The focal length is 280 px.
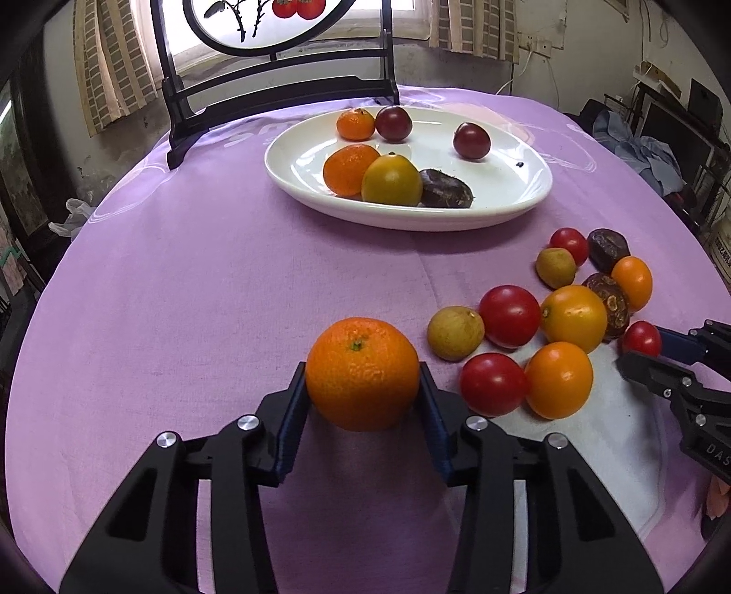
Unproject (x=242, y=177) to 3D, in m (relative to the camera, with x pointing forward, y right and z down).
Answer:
(0.243, -0.119, -0.122)

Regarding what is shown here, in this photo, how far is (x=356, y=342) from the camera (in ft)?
0.321

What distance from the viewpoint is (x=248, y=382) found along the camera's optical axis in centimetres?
12.5

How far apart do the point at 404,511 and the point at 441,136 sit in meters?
0.341

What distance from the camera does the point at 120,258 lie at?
0.605 ft

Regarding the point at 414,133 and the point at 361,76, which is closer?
the point at 414,133

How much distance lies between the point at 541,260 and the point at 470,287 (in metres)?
0.051

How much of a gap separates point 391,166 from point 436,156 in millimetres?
126

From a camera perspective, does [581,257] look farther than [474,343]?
Yes

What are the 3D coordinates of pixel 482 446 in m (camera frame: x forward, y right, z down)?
(0.066, 0.034, 0.041)

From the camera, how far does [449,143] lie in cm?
26.6

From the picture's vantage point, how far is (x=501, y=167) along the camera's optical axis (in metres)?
0.232

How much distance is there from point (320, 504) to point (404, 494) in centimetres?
3.5

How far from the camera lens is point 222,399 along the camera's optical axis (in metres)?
0.119

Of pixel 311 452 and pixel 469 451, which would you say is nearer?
pixel 469 451

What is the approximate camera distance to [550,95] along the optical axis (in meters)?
0.771

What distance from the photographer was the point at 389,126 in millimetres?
251

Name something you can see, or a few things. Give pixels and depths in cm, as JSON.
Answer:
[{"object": "white oval plate", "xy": [410, 224], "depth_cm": 15.2}, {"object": "large orange mandarin", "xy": [362, 365], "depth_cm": 9.2}, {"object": "dark wooden screen stand", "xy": [274, 91], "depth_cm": 32.9}]
